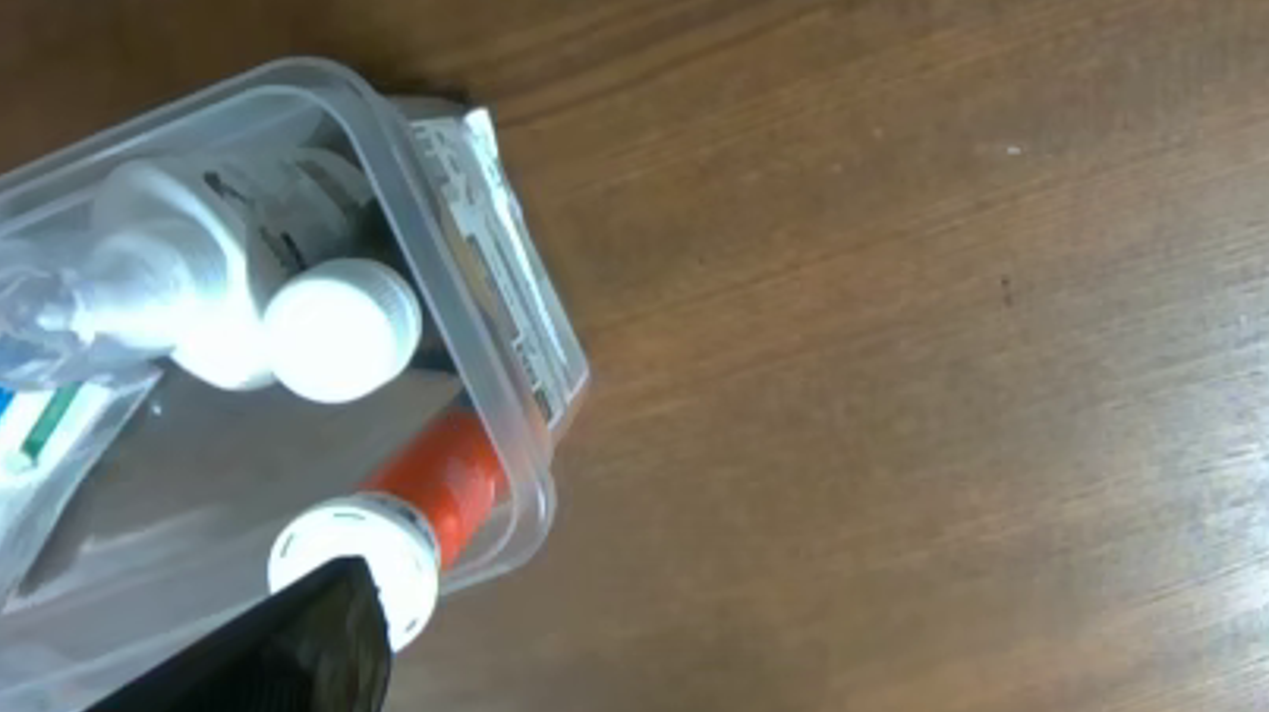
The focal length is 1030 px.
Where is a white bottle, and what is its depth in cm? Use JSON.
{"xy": [77, 307], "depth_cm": 21.5}
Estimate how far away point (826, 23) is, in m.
0.32
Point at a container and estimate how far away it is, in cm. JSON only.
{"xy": [221, 461], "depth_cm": 35.7}
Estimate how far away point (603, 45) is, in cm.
32.4
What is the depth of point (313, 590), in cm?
8.3
